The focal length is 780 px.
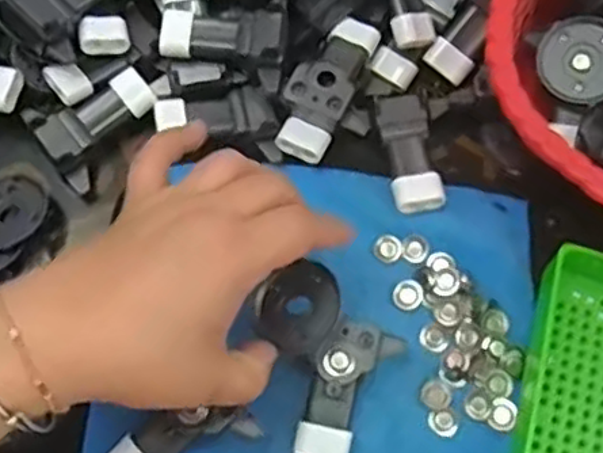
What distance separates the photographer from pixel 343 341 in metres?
0.366

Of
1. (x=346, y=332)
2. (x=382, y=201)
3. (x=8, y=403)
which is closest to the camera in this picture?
(x=8, y=403)

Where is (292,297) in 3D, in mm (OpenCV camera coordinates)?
(-4, 32, 359)

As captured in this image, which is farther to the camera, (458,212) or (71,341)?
(458,212)

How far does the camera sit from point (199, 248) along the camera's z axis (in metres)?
0.296

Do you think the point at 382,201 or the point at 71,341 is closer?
the point at 71,341

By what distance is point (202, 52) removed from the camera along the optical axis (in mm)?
406

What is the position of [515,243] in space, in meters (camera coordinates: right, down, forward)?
(0.111, 0.009, 0.403)

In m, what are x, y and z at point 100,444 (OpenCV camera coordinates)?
(-0.093, 0.101, 0.370)

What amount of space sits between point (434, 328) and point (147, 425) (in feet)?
0.475

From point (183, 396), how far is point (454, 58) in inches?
9.26

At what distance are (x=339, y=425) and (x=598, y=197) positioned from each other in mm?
154

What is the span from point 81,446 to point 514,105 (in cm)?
24.9

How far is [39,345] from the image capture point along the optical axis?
27.5 centimetres

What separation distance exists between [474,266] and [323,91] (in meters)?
0.118

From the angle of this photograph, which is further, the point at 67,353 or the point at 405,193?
the point at 405,193

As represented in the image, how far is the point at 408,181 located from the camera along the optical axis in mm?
397

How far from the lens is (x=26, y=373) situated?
272mm

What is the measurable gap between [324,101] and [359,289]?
3.81 inches

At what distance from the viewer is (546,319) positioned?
0.382 meters

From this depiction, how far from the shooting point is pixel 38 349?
274 millimetres

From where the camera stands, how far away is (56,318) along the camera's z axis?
0.281 m

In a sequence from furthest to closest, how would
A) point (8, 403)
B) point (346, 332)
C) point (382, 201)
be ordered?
1. point (382, 201)
2. point (346, 332)
3. point (8, 403)
